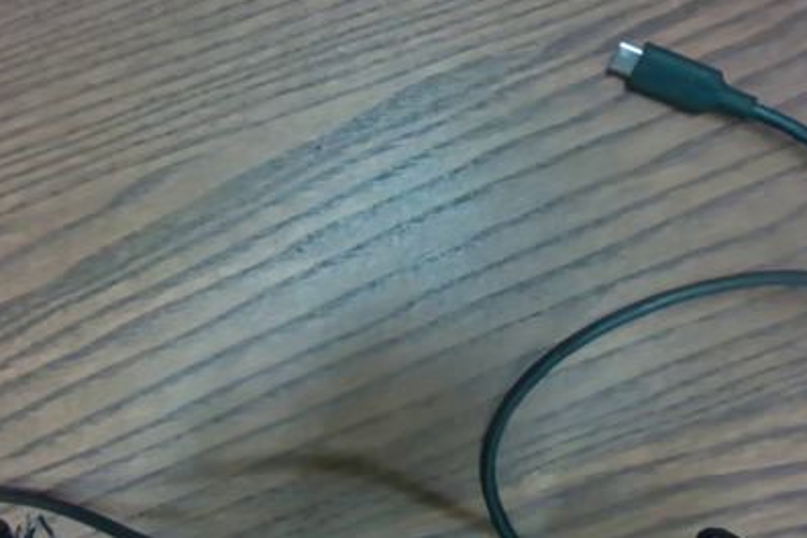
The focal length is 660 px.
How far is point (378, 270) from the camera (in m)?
0.192
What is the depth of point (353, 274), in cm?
19.3
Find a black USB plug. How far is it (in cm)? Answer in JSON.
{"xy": [665, 76], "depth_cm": 18.5}
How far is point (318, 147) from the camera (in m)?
0.195
